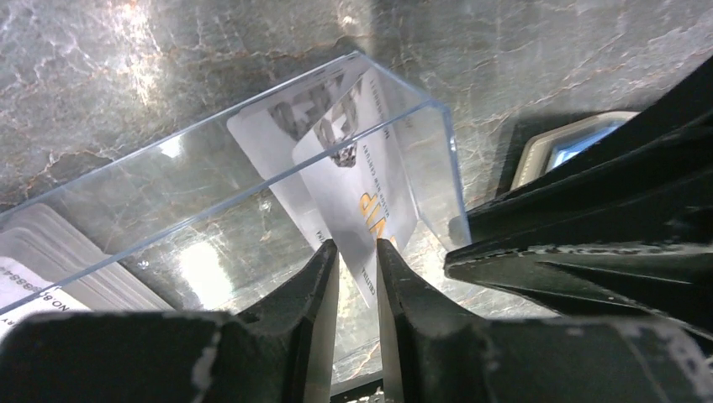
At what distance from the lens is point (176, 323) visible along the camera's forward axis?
0.107 feet

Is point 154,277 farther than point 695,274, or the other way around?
point 154,277

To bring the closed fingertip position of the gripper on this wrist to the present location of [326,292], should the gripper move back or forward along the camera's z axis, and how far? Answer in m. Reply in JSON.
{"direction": "back", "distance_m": 0.051}

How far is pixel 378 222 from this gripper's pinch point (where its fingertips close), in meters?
0.014

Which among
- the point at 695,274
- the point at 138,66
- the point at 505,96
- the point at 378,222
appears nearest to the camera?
the point at 695,274

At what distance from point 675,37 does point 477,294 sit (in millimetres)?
196

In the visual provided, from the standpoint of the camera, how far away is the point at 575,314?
0.415 ft

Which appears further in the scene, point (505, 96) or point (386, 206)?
point (505, 96)

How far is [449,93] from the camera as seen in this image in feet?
0.552

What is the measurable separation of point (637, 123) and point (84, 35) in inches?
6.58

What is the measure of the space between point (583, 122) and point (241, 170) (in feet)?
0.586

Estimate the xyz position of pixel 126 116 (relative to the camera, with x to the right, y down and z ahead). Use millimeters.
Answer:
(-85, -31, 130)

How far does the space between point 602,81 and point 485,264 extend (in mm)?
140

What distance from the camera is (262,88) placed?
0.140m

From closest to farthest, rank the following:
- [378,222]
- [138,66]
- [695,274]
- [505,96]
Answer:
[695,274], [138,66], [378,222], [505,96]

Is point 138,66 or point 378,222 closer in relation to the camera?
point 138,66

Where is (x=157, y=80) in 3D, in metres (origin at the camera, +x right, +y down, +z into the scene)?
(-0.072, -0.043, 0.127)

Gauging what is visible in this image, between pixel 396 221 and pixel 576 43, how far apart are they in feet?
0.406

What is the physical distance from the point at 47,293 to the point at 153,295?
50 mm

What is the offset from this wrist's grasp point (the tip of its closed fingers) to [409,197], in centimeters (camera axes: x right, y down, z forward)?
(2.4, -2.1, 2.1)

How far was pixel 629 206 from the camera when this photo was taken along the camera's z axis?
9.2 cm

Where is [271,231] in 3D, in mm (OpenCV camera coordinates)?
(-45, 14, 179)

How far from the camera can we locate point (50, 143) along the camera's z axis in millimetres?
127

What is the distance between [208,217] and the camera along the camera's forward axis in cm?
16.4

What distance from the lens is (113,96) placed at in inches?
4.92

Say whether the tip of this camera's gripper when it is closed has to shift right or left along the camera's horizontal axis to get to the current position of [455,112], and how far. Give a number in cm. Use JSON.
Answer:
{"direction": "right", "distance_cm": 4.7}

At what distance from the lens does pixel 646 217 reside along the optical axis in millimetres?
87
